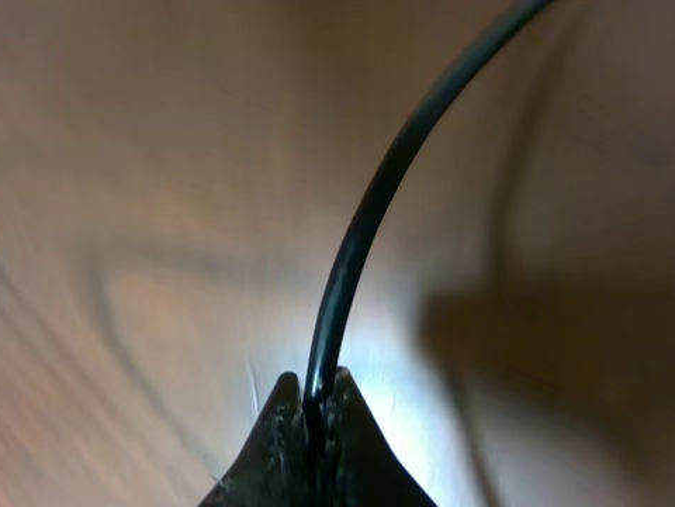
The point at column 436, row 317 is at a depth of 5 inches.
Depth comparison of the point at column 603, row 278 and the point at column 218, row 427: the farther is the point at column 218, row 427.
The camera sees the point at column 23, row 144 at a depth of 8 inches.
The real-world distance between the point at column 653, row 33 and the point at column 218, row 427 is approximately 6 inches.
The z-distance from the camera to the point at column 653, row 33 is 4 inches.
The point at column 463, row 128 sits 5 inches from the camera.
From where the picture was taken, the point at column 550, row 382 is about 4 inches away.
